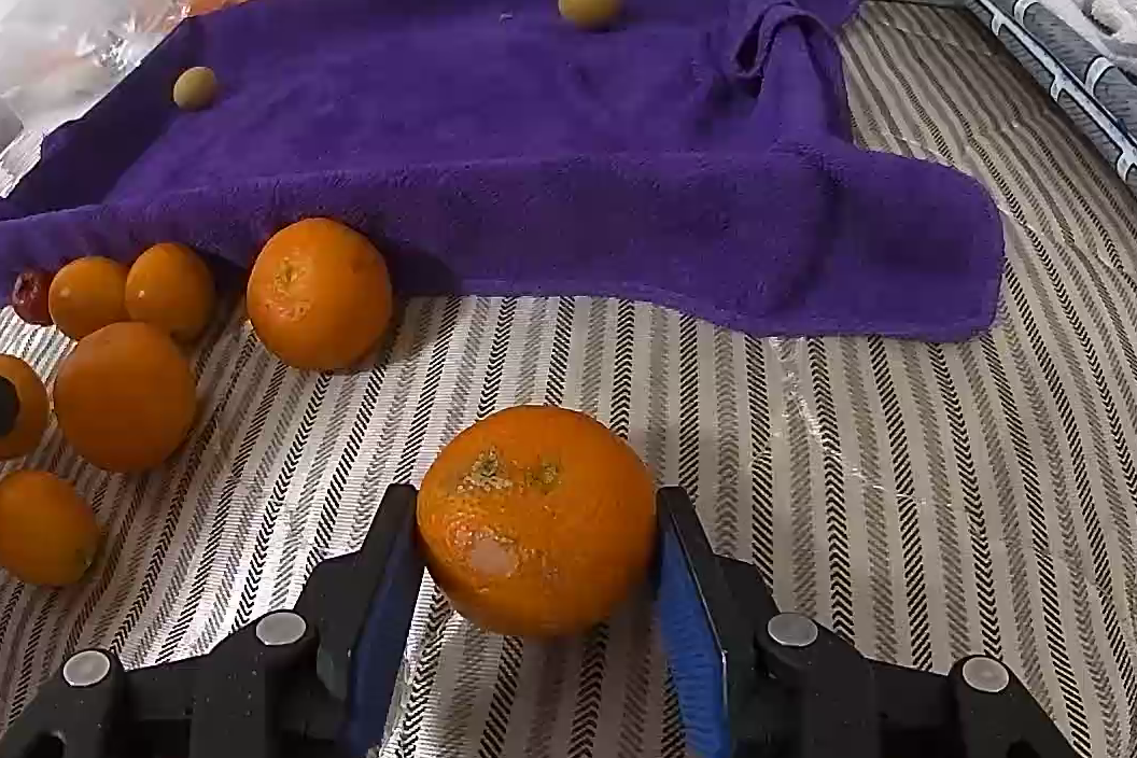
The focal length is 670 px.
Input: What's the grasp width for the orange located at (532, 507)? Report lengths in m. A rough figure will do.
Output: ~0.04 metres
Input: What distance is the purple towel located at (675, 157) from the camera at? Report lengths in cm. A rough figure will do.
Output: ~15 centimetres
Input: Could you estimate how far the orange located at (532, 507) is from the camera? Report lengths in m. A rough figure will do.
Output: ~0.10 metres
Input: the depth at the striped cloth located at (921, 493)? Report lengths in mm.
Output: ~122 millimetres
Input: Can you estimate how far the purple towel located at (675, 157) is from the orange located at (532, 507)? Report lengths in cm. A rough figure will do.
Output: ~9 centimetres
